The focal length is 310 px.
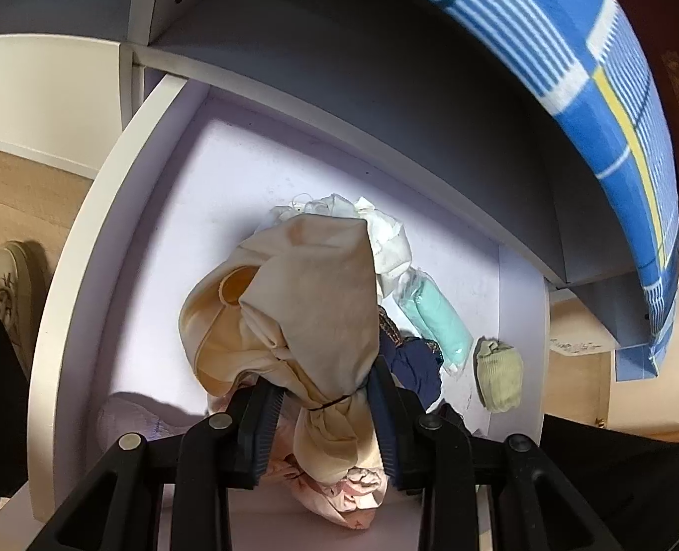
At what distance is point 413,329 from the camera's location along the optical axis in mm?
291

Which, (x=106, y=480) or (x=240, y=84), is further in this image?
(x=240, y=84)

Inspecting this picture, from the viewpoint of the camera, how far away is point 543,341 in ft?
0.997

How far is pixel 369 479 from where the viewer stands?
165 mm

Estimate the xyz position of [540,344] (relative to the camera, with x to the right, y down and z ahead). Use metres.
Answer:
(0.244, 0.081, 0.306)

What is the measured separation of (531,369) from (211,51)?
428 mm

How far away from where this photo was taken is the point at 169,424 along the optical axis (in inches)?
6.83

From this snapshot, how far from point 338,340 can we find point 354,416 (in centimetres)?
3.0

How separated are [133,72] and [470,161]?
0.262 m

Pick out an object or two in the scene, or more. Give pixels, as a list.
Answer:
- drawer (83, 253)

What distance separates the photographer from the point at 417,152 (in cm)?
19.4

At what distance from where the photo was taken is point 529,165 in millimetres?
316

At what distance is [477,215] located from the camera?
0.232 metres

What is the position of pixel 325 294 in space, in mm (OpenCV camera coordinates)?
(-4, 6, 94)

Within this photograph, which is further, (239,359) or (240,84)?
(240,84)

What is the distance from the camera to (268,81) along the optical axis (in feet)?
0.473

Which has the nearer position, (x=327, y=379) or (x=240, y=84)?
(x=327, y=379)

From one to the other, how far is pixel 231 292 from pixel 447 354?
258 mm
